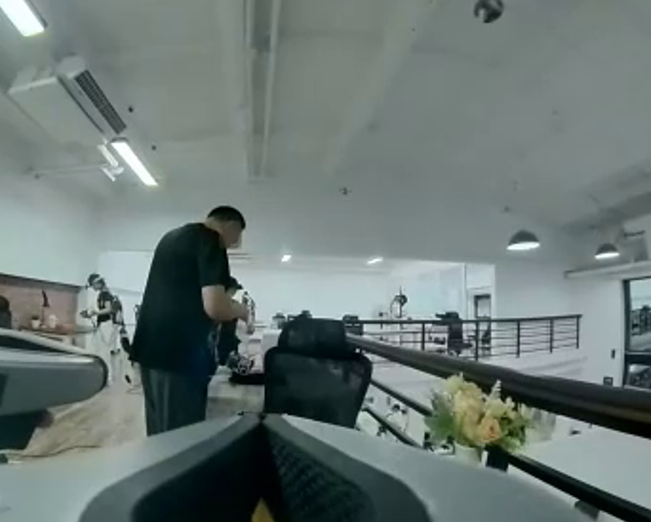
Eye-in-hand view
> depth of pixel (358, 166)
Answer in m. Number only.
4.48
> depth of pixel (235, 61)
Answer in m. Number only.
2.19
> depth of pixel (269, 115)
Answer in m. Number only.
3.10
